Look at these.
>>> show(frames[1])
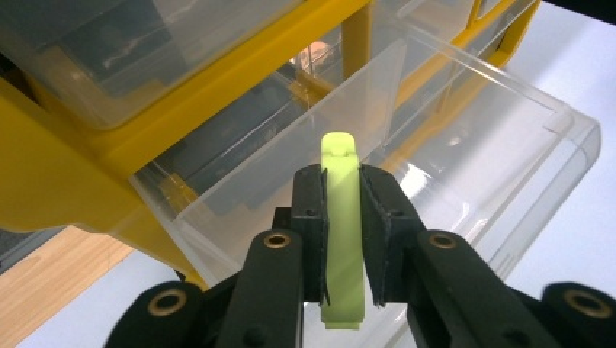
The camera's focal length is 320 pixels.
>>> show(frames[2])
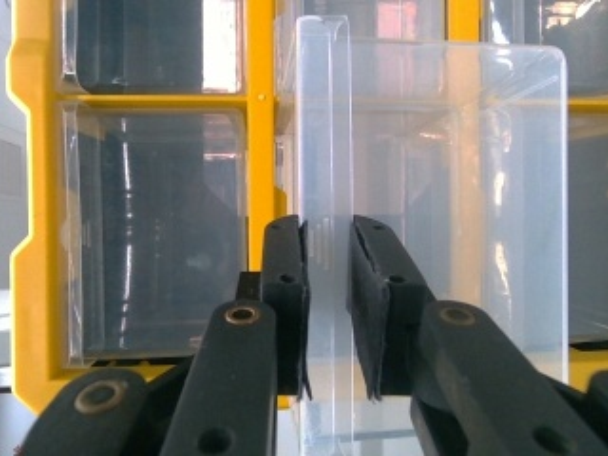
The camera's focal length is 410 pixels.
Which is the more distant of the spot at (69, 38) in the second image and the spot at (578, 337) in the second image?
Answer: The spot at (578, 337) in the second image is the more distant one.
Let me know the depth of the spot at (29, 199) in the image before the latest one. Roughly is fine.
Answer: Estimated at 7 centimetres.
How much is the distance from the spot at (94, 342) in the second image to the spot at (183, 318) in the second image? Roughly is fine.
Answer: ~4 centimetres
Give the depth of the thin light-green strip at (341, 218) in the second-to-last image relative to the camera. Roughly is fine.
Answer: It's roughly 9 centimetres from the lens.
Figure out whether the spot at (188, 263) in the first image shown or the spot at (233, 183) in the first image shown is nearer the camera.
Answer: That would be the spot at (233, 183) in the first image shown.
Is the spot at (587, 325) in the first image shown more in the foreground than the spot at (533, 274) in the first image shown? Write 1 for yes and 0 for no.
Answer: 1
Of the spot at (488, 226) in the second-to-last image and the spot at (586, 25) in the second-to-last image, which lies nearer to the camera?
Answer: The spot at (488, 226) in the second-to-last image, by the look of it.
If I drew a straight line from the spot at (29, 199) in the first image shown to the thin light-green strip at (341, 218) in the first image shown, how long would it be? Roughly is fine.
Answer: Approximately 8 centimetres.
